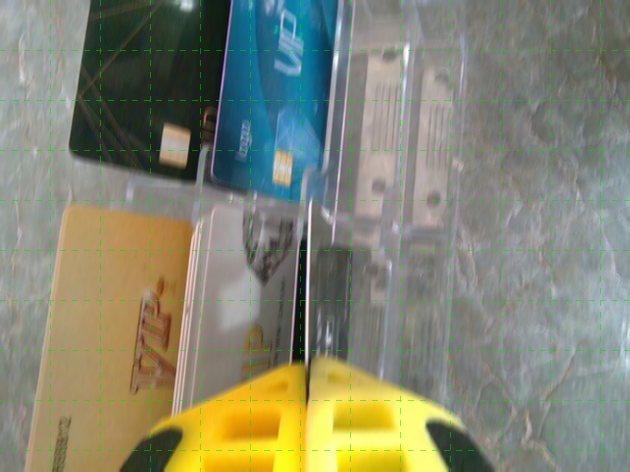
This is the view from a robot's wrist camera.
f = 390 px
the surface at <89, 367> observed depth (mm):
103
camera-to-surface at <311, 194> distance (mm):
138
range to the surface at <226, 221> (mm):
113
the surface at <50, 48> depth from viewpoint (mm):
253
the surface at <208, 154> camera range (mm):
115
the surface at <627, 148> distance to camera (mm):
169
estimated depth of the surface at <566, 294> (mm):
169
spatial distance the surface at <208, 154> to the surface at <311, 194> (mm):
40
